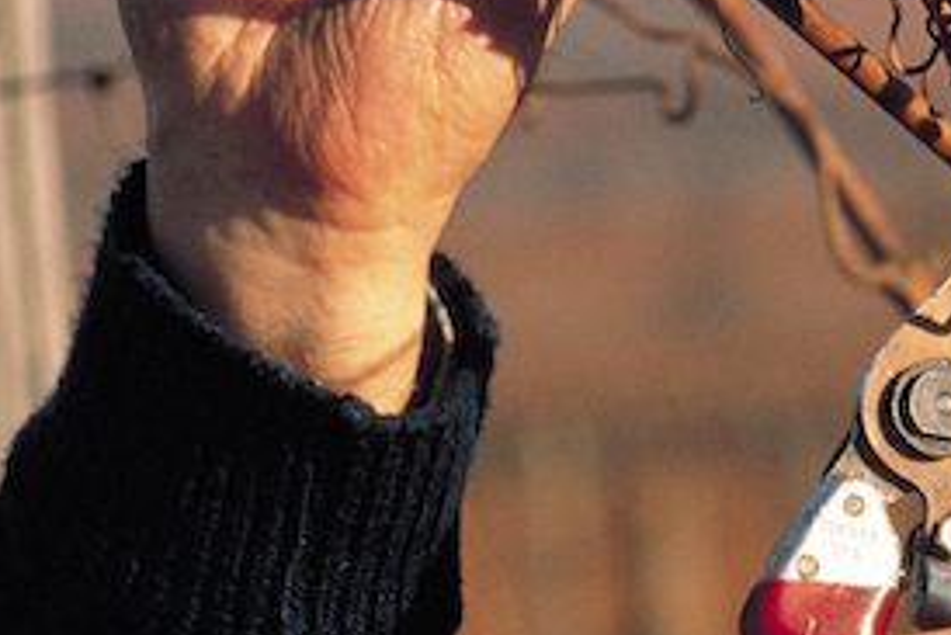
In the real scene, the red handle grip near [813, 622] and the shear pivot bolt near [938, 407] are separated by 4.4 cm, point to point.
